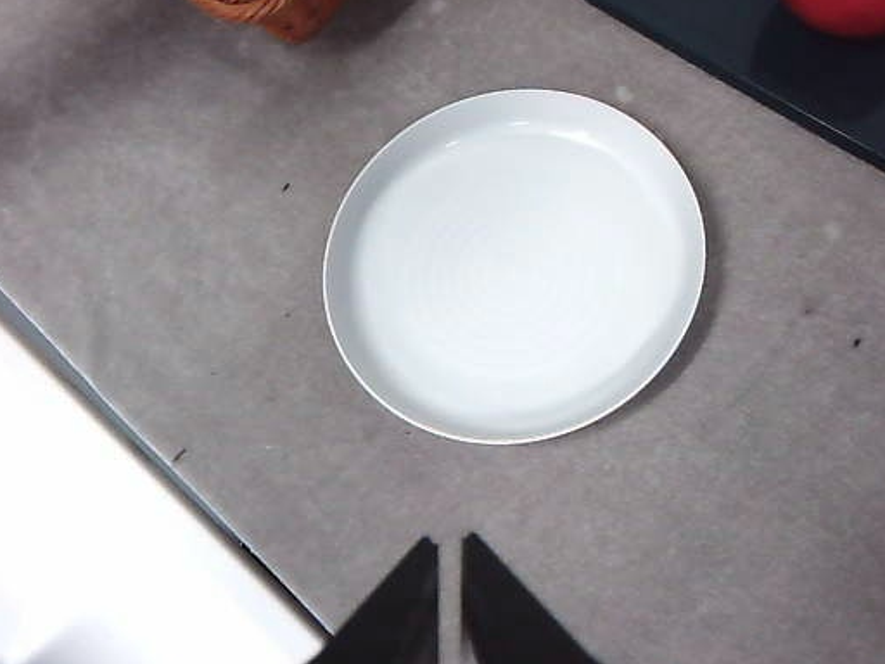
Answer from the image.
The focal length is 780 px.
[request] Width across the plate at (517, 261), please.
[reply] 18.7 centimetres
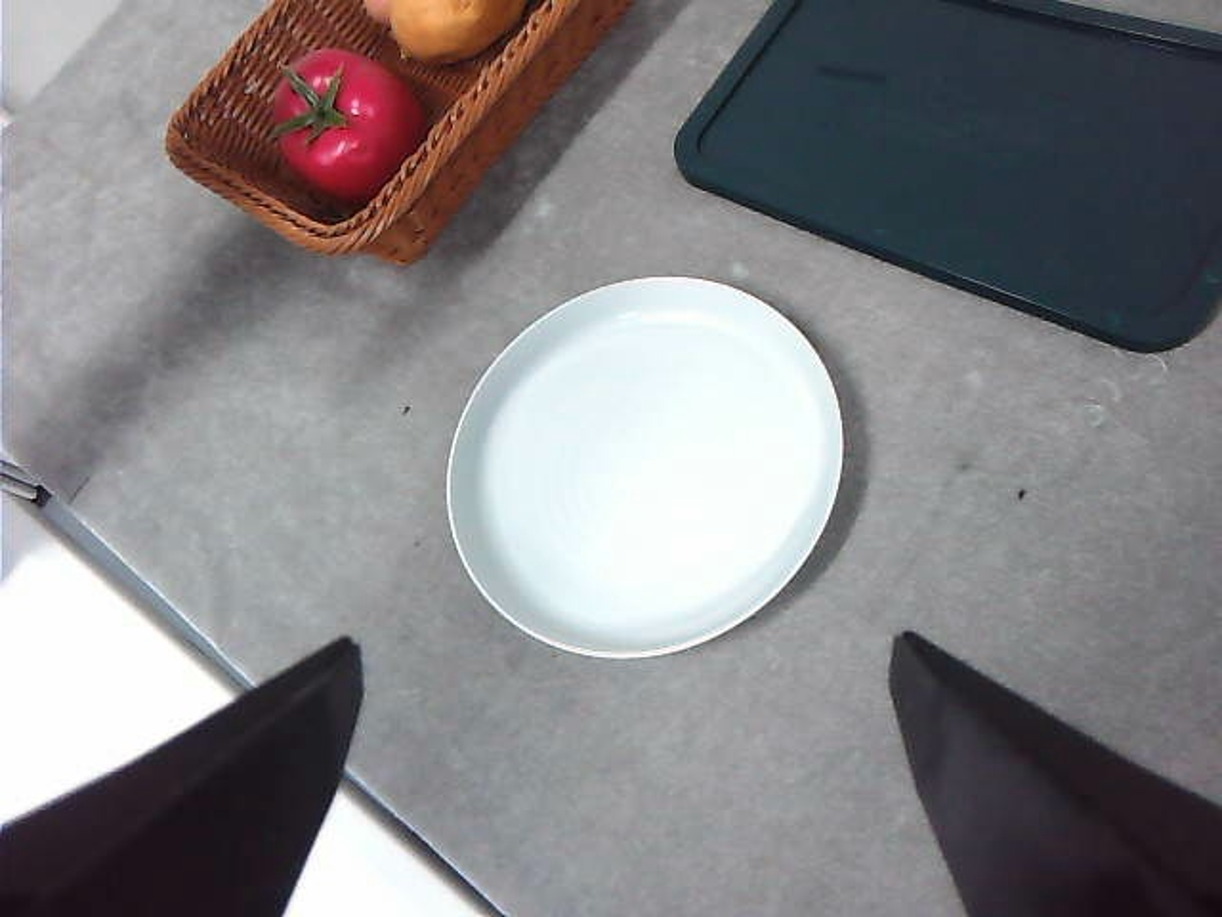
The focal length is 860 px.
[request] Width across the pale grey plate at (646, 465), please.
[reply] 18.7 centimetres
